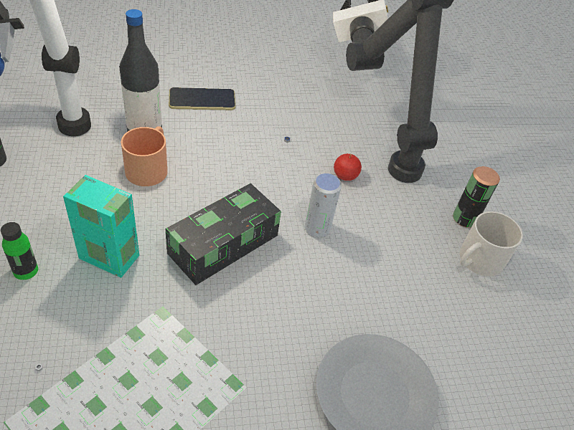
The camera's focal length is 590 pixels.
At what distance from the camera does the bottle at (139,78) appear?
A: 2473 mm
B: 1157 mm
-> B
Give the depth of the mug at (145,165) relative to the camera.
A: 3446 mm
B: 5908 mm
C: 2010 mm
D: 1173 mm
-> D
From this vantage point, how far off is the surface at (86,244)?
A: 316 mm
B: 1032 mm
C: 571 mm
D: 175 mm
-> B
